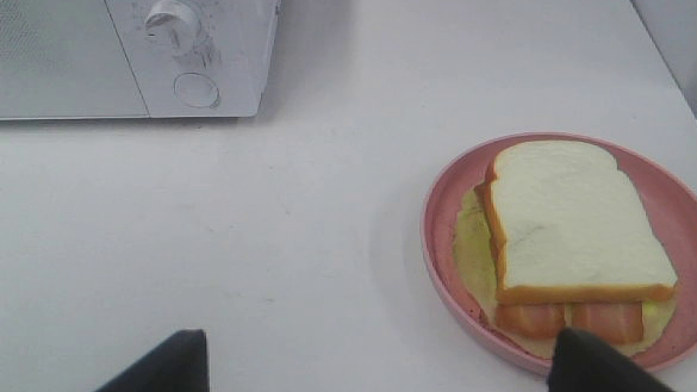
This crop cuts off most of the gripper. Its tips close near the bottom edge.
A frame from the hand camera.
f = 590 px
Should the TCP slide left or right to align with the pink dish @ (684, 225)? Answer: Right.
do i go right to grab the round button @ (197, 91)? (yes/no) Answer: No.
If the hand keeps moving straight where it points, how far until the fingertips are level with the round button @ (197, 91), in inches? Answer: 15.9 inches.
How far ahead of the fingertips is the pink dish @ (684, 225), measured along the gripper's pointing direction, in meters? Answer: 0.297 meters.
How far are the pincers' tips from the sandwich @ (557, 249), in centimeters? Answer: 28.4 centimeters.
